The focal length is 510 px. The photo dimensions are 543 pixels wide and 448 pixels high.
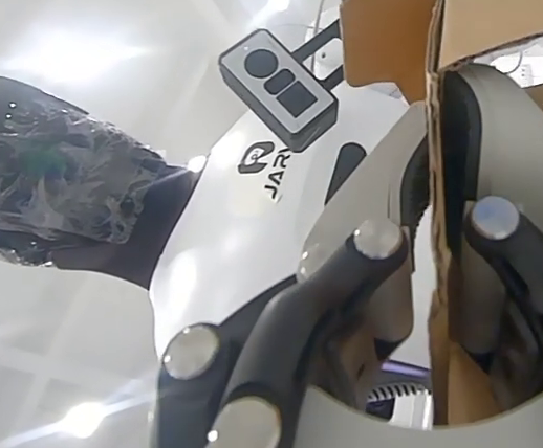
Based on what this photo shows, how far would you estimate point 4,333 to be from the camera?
362.6 cm

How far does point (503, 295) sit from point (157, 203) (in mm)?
476

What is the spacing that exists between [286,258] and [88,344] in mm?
3879

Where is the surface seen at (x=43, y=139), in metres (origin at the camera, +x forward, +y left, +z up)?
(0.530, 0.211, 0.082)

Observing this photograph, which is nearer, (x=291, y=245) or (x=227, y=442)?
(x=227, y=442)

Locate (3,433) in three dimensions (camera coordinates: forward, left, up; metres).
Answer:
(3.802, 1.594, -1.251)

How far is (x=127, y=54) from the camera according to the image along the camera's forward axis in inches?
143.38

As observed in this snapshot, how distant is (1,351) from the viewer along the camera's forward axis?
3.640 m

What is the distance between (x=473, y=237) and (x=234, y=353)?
0.137 feet

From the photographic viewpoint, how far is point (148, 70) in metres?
3.785

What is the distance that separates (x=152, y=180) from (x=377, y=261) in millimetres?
476

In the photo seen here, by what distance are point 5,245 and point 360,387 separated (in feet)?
1.673

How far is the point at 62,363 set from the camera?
12.877 feet

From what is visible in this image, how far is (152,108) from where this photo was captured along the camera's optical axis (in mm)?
3896

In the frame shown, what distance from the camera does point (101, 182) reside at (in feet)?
1.727

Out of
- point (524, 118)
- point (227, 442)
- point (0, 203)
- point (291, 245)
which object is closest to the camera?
point (227, 442)

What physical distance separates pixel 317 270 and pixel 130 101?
3.907 metres

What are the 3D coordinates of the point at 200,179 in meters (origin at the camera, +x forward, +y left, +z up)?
(0.487, 0.060, 0.042)

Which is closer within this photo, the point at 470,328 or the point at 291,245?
the point at 470,328

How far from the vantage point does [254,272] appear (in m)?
0.405

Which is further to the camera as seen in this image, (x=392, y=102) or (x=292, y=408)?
(x=392, y=102)

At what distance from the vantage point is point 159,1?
368.2cm

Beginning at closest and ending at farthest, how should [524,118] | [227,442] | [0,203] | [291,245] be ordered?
[227,442] → [524,118] → [291,245] → [0,203]
